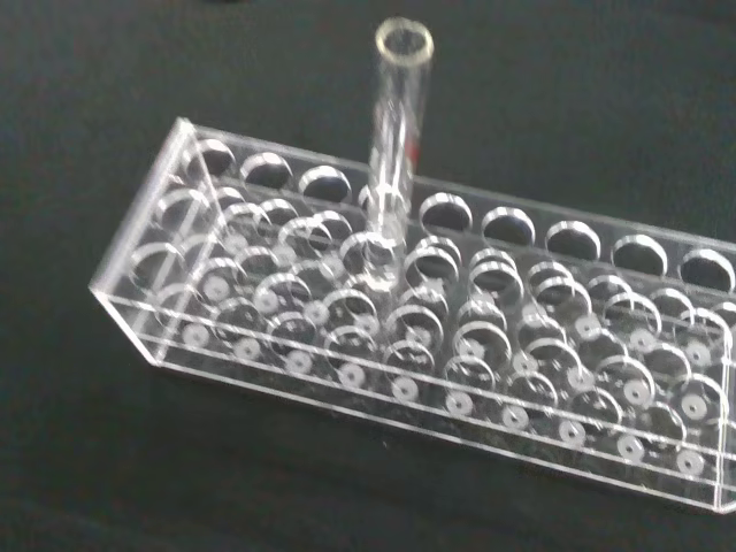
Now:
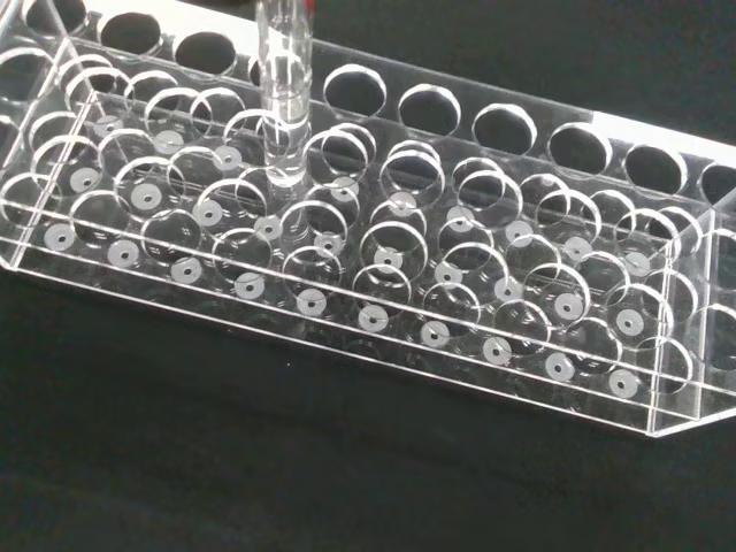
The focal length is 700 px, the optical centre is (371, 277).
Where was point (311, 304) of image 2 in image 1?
[404, 390]
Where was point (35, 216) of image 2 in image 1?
[176, 320]
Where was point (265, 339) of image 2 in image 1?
[364, 422]
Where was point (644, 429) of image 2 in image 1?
[711, 505]
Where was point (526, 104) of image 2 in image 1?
[590, 221]
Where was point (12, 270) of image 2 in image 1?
[156, 365]
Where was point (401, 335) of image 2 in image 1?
[484, 418]
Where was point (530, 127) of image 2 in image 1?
[595, 240]
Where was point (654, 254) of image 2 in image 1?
[713, 345]
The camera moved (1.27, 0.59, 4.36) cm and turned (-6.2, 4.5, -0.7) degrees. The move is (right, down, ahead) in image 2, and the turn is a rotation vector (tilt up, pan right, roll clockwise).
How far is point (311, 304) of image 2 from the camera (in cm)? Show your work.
Match in image 1: (404, 390)
Lens distortion: small
Corrected for the turn = (404, 390) rotated by (6.2, -4.5, 0.7) degrees = (348, 313)
Disparity in x = 348 - 311 = 37 px
Pixels from centre = 348 - 371 = -23 px
Depth = (focal length * move right - pixels from centre * move ahead) / disparity = (700 * 1.27 - (-23) * 4.36) / 37 = (889 - (-100.28)) / 37 = 989.28 / 37 = 26.7 cm
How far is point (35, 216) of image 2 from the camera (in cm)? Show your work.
Match in image 1: (176, 320)
Lens distortion: small
Corrected for the turn = (176, 320) rotated by (6.2, -4.5, 0.7) degrees = (115, 241)
Disparity in x = 115 - 35 = 80 px
Pixels from centre = 115 - 371 = -256 px
Depth = (focal length * move right - pixels from centre * move ahead) / disparity = (700 * 1.27 - (-256) * 4.36) / 80 = (889 - (-1116.16)) / 80 = 2005.16 / 80 = 25.1 cm
